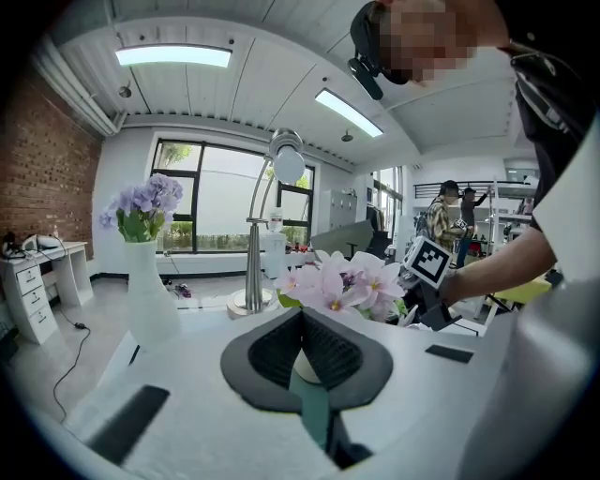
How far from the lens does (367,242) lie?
3.094 metres

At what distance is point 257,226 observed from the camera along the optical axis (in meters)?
0.348

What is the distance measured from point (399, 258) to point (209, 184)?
15.140 ft

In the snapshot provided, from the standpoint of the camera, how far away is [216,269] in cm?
234.5

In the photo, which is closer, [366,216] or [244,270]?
[244,270]

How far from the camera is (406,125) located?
165.9 centimetres

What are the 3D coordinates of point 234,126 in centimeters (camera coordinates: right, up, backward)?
(-119.4, 207.2, -208.0)

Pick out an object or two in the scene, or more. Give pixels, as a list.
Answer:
- white pot (303, 365)

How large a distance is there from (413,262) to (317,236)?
8.043ft

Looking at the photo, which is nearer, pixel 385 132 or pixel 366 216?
pixel 385 132

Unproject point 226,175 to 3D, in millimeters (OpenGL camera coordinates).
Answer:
(-1469, 1251, -2532)

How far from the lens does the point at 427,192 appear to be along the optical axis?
5435 millimetres

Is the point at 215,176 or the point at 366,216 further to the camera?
the point at 366,216

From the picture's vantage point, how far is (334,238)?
2765 millimetres

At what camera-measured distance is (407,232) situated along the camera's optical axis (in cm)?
303.5

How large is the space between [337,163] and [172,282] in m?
4.360

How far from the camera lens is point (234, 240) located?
2774 mm

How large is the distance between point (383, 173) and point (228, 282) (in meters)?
6.321
